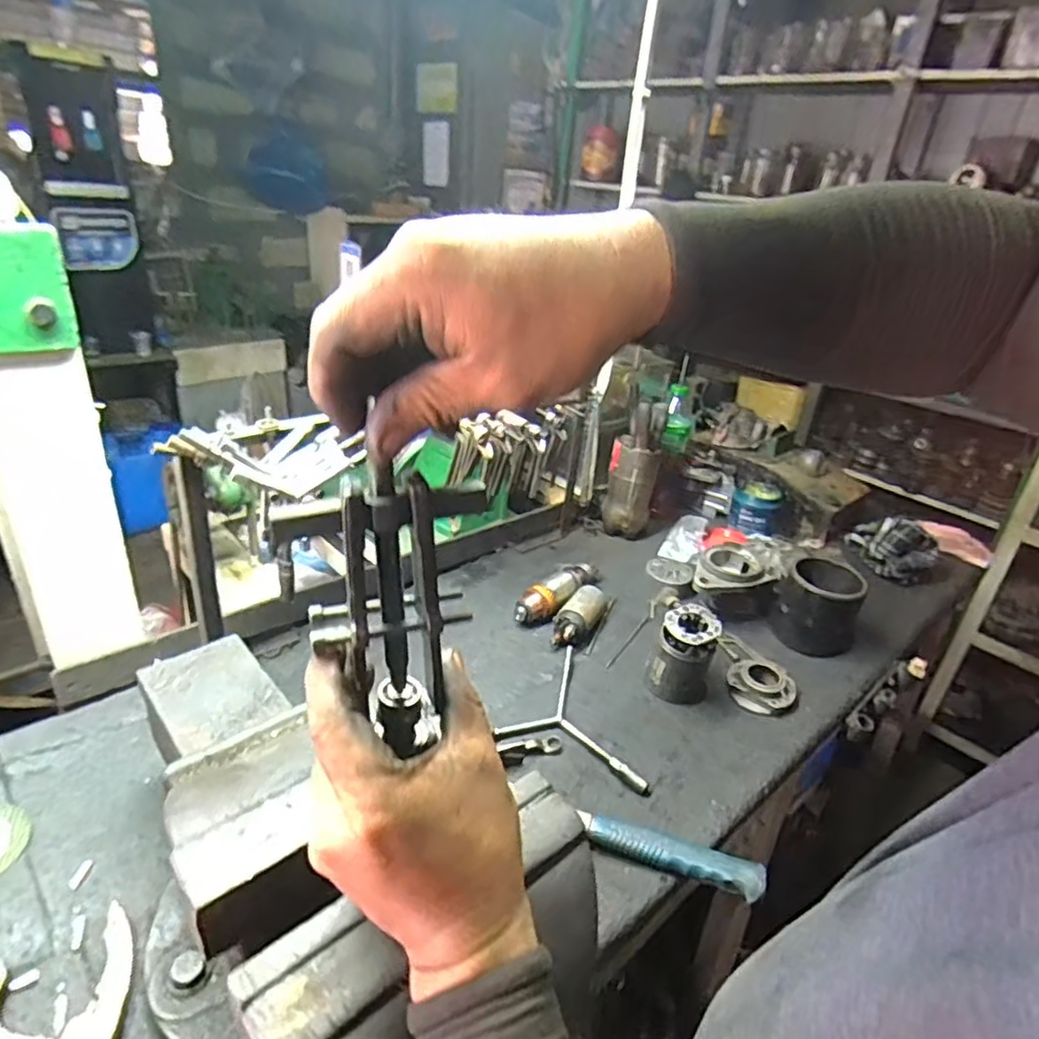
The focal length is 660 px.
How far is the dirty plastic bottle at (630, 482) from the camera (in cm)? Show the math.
Opposite edges: (631, 439), (610, 534)
True size ≈ 18.5 cm
Apparent size = √((631 - 610)² + (534 - 439)²) = 97 px
Distance from the camera = focal length · true size / apparent size = 660 · 18.5 / 97 = 125.9 cm
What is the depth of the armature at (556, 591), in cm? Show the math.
Opposite edges: (517, 624), (588, 564)
True size ≈ 14.7 cm
Apparent size = √((588 - 517)² + (624 - 564)²) = 93 px
Distance from the camera = focal length · true size / apparent size = 660 · 14.7 / 93 = 104.3 cm
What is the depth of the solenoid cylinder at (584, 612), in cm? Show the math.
Opposite edges: (598, 587), (558, 647)
True size ≈ 10.9 cm
Apparent size = √((598 - 558)² + (647 - 587)²) = 72 px
Distance from the camera = focal length · true size / apparent size = 660 · 10.9 / 72 = 99.9 cm
